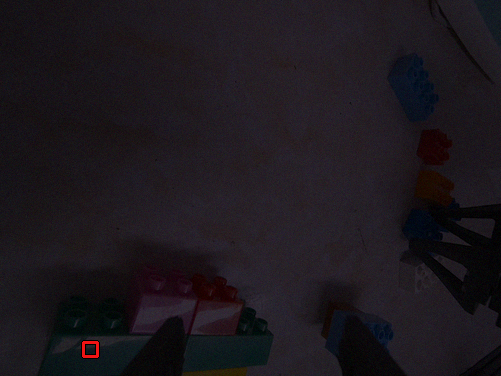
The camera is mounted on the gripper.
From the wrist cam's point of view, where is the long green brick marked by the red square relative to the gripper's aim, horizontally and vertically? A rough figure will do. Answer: Left 8 cm, down 3 cm
